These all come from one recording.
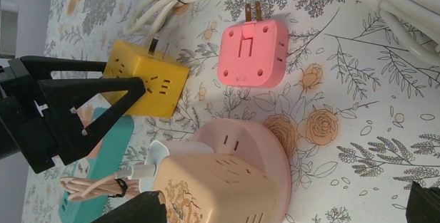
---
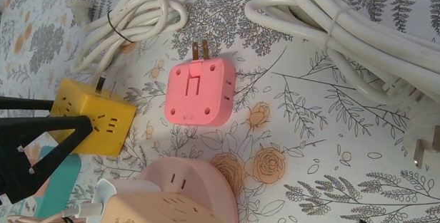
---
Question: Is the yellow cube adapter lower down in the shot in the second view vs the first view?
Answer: yes

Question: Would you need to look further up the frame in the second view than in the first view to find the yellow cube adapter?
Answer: no

